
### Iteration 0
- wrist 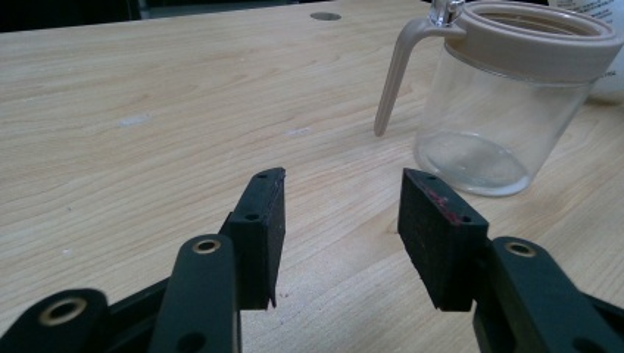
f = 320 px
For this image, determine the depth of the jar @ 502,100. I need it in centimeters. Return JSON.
{"value_cm": 16.2}

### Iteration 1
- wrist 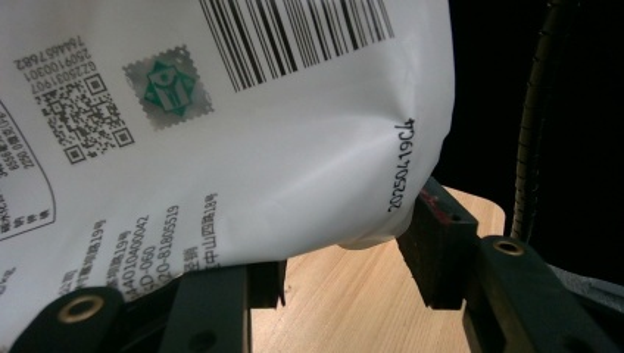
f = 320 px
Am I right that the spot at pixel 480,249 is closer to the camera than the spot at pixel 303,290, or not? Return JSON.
{"value": true}
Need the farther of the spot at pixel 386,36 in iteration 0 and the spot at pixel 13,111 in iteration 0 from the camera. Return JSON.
{"value": "spot at pixel 386,36 in iteration 0"}
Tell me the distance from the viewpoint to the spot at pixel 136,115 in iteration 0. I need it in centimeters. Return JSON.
{"value_cm": 25.0}
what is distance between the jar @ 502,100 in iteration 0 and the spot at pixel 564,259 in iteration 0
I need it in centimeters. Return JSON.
{"value_cm": 8.8}
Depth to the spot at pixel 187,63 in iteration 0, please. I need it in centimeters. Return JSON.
{"value_cm": 33.1}
